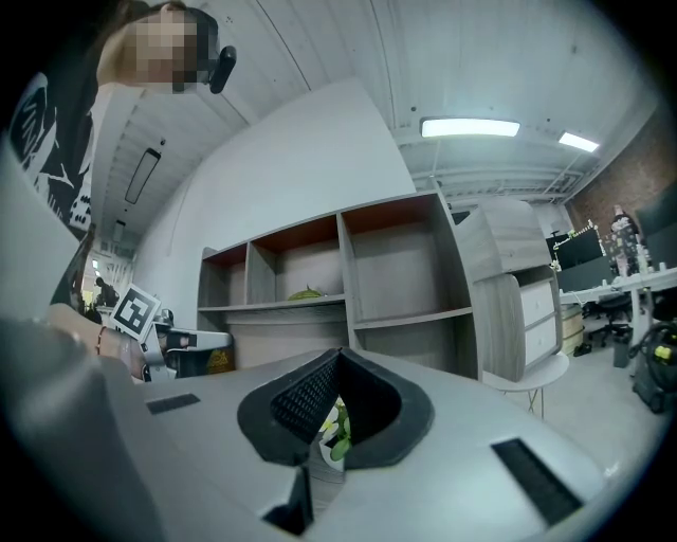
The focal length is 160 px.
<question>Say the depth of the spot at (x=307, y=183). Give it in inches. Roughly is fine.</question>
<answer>25 inches</answer>
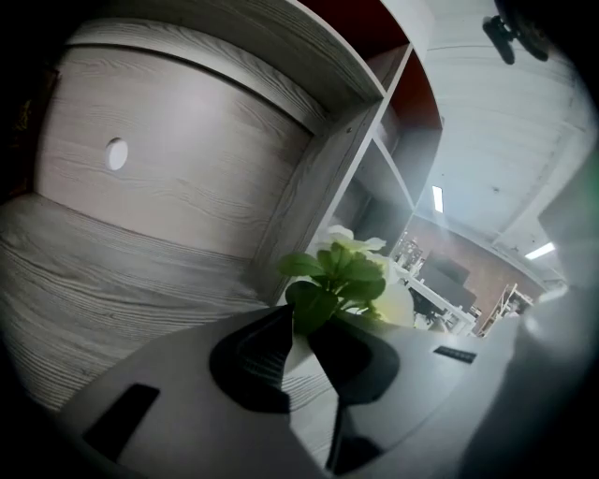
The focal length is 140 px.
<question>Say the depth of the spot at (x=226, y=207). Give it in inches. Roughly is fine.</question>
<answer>9 inches</answer>
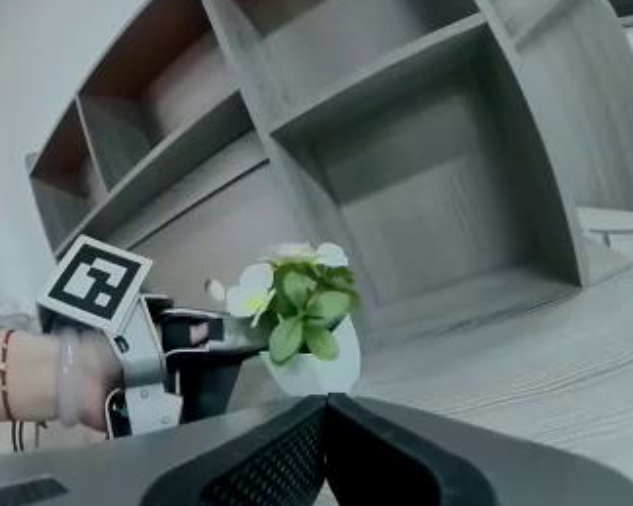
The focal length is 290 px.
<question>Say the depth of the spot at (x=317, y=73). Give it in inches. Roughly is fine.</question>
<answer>15 inches</answer>
